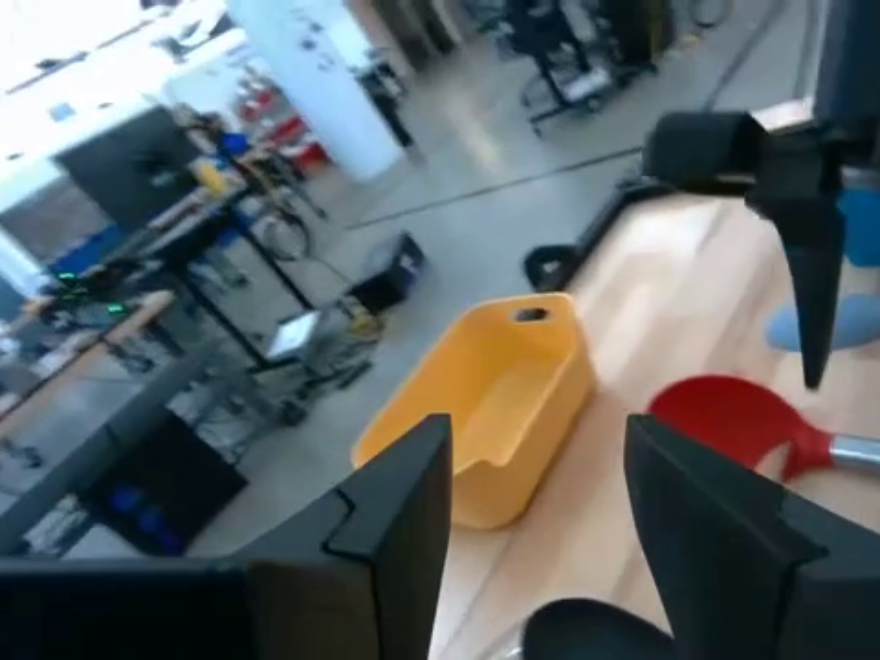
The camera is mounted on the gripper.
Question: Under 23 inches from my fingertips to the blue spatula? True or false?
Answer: True.

